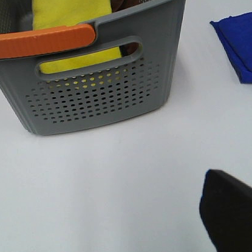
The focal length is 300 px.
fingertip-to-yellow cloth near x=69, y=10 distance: 17.1 inches
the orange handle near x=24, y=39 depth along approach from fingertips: 7.1 inches
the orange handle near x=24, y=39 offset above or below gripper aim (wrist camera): 1.4 inches up
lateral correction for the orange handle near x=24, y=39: left
